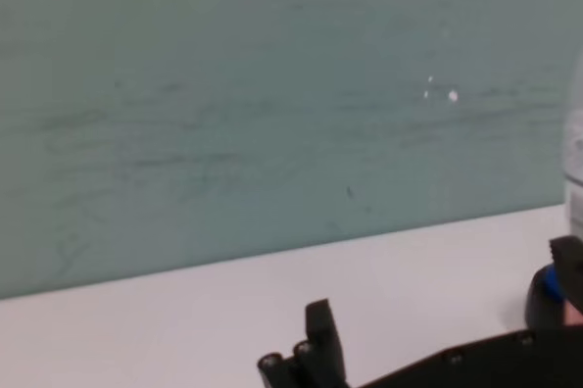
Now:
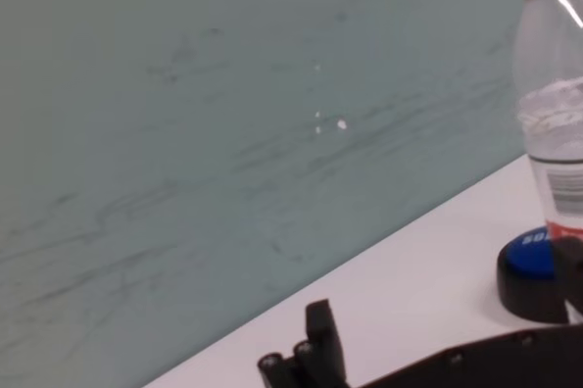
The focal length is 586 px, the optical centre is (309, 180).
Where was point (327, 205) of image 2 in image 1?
[413, 170]
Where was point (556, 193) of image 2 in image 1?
[573, 217]
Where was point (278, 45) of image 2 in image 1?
[411, 1]
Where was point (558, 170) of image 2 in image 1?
[579, 193]
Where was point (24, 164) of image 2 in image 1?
[151, 48]
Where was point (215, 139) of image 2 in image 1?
[320, 75]
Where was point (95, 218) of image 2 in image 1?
[196, 113]
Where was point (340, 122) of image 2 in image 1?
[452, 93]
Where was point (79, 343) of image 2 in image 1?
[156, 212]
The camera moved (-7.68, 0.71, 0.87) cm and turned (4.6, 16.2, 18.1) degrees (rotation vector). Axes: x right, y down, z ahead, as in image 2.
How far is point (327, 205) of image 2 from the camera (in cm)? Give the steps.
Match in image 1: (413, 170)
Lens distortion: small
With the camera's turn undone = (413, 170) rotated by (-4.6, -16.2, -18.1) degrees = (248, 211)
Shift in x = 248 − 327 = -79 px
Pixels from centre = 248 − 309 = -61 px
Depth = (focal length × move right − pixels from centre × move ahead) ÷ shift = (586 × (-7.68) − (-61) × 0.87) ÷ (-79) = (-4500.48 − (-53.07)) ÷ (-79) = -4447.41 ÷ (-79) = 56.3 cm
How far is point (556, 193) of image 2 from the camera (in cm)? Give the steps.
Match in image 1: (573, 217)
Lens distortion: small
With the camera's turn undone = (573, 217) rotated by (-4.6, -16.2, -18.1) degrees = (400, 206)
Shift in x = 400 − 556 = -156 px
Pixels from centre = 400 − 309 = 91 px
Depth = (focal length × move right − pixels from centre × move ahead) ÷ shift = (586 × (-7.68) − 91 × 0.87) ÷ (-156) = (-4500.48 − 79.17) ÷ (-156) = -4579.65 ÷ (-156) = 29.4 cm
